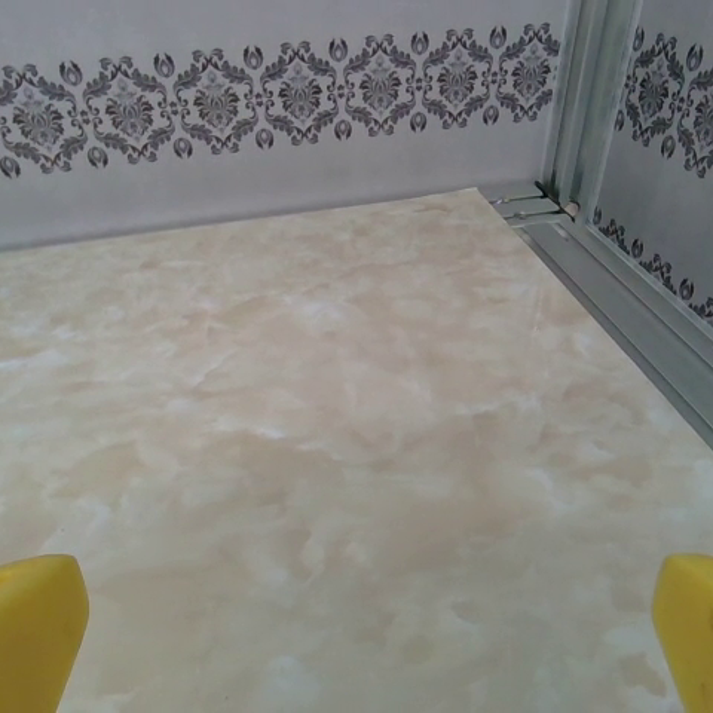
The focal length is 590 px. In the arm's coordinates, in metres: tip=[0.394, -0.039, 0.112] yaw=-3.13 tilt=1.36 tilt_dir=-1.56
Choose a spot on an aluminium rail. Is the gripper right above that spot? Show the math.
Aluminium rail: pixel (681, 357)
Going straight down, the gripper lands: below the image
Offset right in the image: about 0.165 m
Offset up in the image: about 0.189 m
Image right, in the arm's axes = (cos(yaw), sin(yaw)) = (cos(-3.13), sin(-3.13)) = (-1.000, -0.012)
Image up, in the arm's axes = (-sin(yaw), cos(yaw)) = (0.012, -1.000)
Move = offset right * image right + offset up * image up = 0.165 * (-1.000, -0.012) + 0.189 * (0.012, -1.000) = (-0.163, -0.191) m
Goal = tip + move = (0.394, -0.039) + (-0.163, -0.191) = (0.231, -0.230) m
Distance to move = sqrt((-0.163)^2 + (-0.191)^2) = 0.251 m
Lined up (within 0.02 m)? 0.251 >= 0.02, so no
